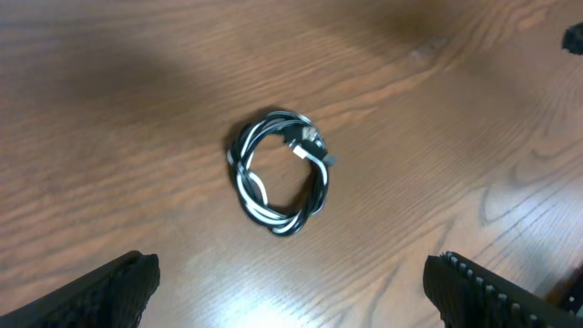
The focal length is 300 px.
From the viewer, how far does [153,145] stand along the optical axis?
29.0cm

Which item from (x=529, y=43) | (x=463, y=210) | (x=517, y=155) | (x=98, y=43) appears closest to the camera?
(x=98, y=43)

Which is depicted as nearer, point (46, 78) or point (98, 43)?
point (46, 78)

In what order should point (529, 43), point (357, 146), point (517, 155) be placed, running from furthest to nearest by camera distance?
1. point (529, 43)
2. point (517, 155)
3. point (357, 146)

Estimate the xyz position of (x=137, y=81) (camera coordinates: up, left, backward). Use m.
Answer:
(0.083, 0.158, -0.295)

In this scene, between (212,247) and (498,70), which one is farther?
(498,70)

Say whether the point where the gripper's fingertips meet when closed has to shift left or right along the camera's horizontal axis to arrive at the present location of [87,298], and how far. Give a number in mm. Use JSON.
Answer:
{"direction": "left", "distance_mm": 47}

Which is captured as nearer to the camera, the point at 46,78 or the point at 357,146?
the point at 46,78

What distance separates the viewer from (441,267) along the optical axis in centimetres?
9.3

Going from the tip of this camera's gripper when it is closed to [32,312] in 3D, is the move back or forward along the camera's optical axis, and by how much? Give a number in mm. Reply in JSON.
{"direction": "back", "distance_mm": 36}

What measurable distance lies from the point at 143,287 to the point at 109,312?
1.5 cm

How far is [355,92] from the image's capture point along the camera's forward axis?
384 mm

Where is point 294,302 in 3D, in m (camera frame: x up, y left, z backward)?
(-0.146, -0.001, -0.310)

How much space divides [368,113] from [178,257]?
27.8 centimetres

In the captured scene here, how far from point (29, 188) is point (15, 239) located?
0.04 metres

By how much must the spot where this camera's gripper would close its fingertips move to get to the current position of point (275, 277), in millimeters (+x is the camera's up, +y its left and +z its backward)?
(-84, 18, -213)

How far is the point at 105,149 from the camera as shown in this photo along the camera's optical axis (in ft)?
0.90

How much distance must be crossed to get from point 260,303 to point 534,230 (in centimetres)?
43.6

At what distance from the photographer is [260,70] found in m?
0.34

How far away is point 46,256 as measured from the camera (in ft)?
0.81

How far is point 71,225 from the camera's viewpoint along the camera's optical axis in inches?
10.08

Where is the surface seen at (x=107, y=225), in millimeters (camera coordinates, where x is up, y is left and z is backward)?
(-55, 169, -265)

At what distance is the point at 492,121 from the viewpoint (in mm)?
463

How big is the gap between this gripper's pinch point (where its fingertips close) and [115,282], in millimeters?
50

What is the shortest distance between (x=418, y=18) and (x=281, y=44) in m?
0.24

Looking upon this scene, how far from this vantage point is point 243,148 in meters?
0.30

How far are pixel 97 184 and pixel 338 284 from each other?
26.5 cm
